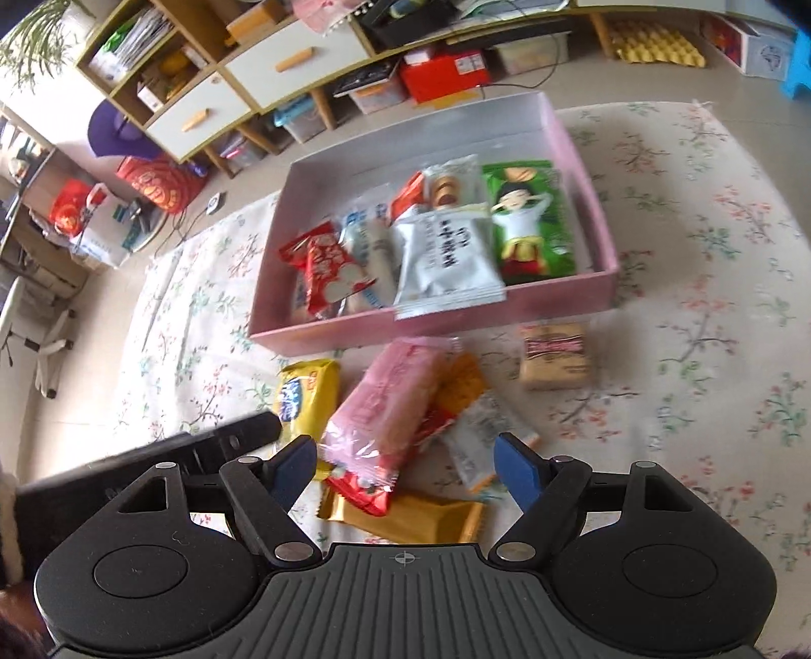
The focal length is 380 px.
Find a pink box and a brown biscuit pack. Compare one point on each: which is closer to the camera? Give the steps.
Pink box: pixel (456, 314), depth ≈ 22.6 cm
Brown biscuit pack: pixel (555, 354), depth ≈ 20.0 cm
Comparison: 20.0 < 22.6
Answer: brown biscuit pack
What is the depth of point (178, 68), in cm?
79.6
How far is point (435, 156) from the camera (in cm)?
31.9
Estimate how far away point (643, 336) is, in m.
0.199
